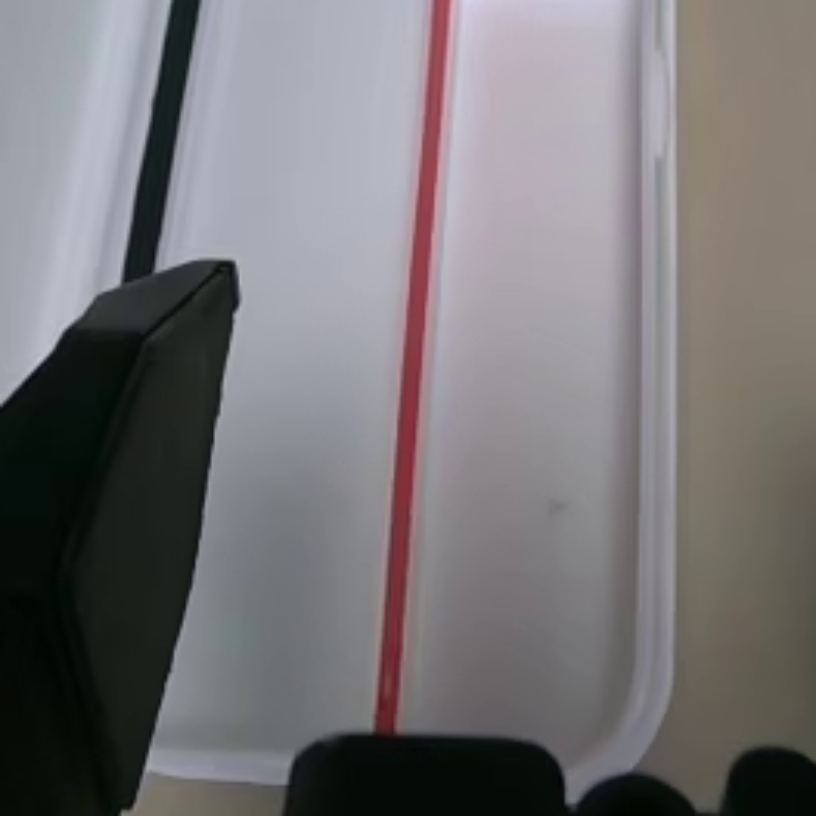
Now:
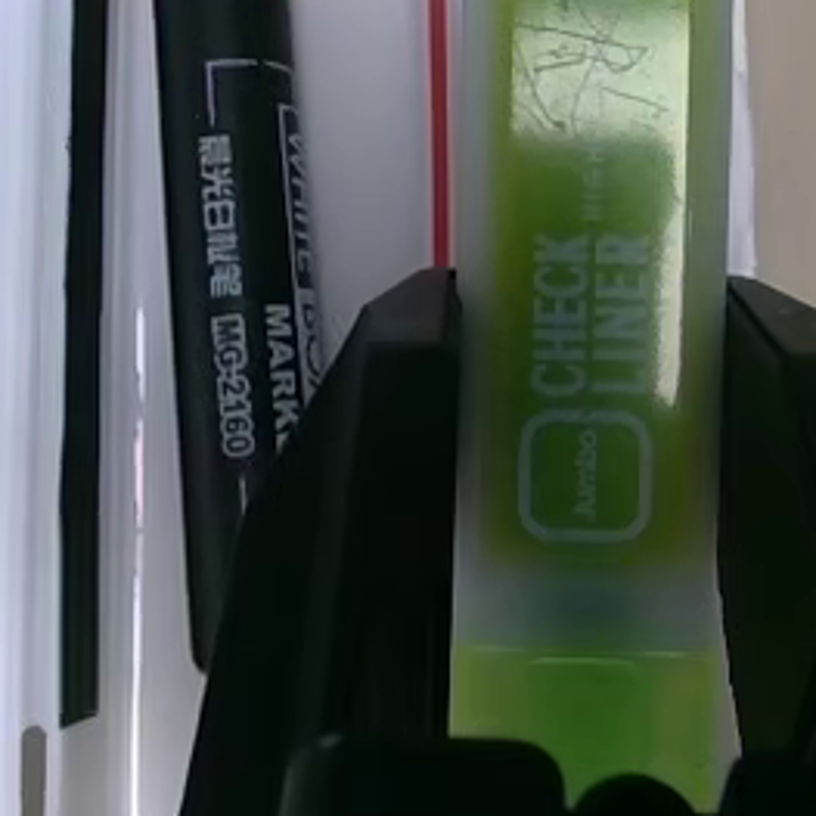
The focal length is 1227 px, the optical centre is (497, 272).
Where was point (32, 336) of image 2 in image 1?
[102, 240]
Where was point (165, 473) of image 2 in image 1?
hidden
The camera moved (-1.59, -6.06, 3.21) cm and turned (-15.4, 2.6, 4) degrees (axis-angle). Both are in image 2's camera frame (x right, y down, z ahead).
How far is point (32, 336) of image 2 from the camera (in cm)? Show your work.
In image 1: (102, 240)
Lens distortion: small
Without the rotation = (102, 240) rotated by (15.4, -2.6, -4) degrees = (8, -72)
Disparity in y = -72 - 336 = -408 px
Pixels from centre = -72 - 272 = -344 px
Depth = (focal length · move down - pixels from centre · move ahead) / disparity = (1227 · (-6.06) - (-344) · 3.21) / (-408) = (-7435.62 - (-1104.24)) / (-408) = -6331.38 / (-408) = 15.5 cm
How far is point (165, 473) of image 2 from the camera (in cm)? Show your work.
In image 1: hidden, so can't triangulate
Depth by eye ≈ 15.6 cm
